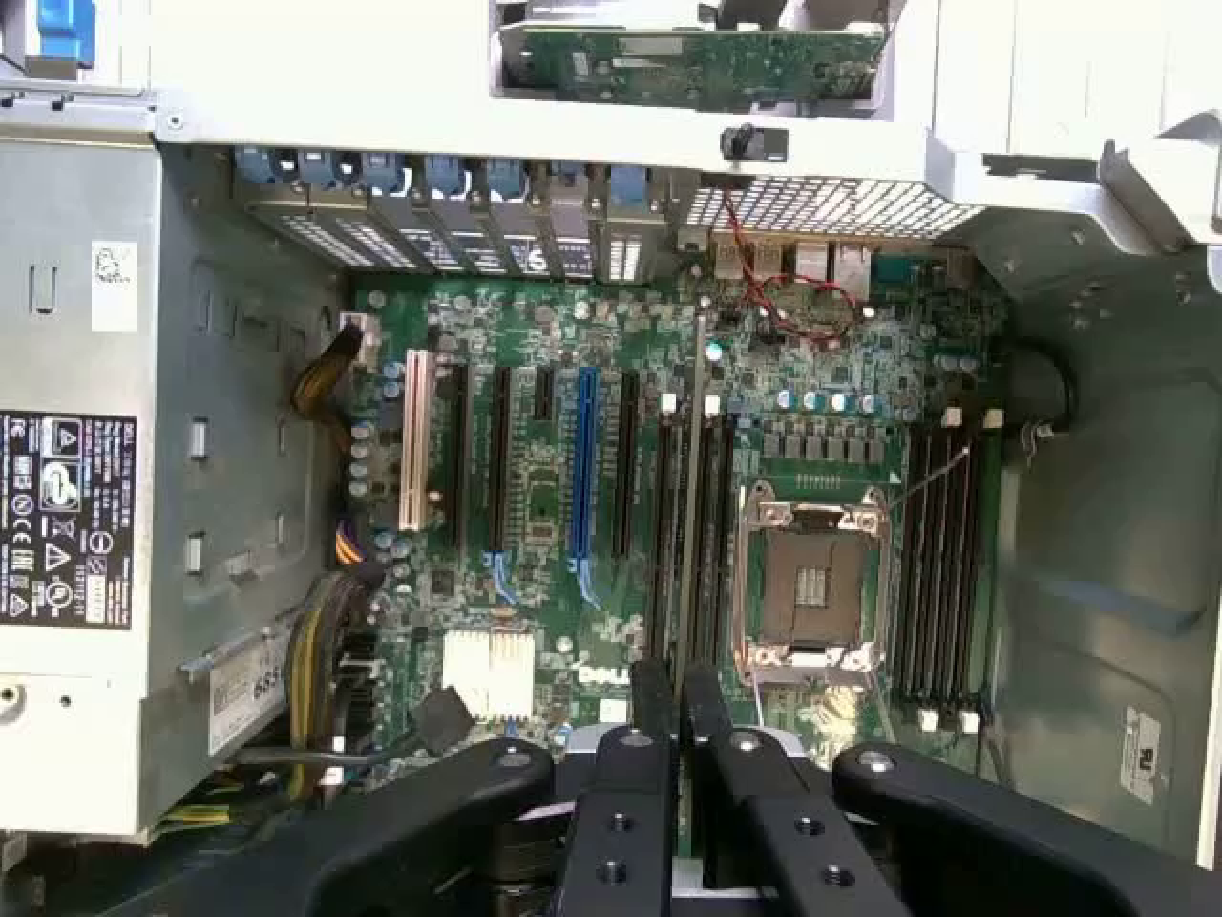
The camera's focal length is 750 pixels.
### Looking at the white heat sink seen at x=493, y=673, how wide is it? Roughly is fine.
I'd estimate 4 centimetres.

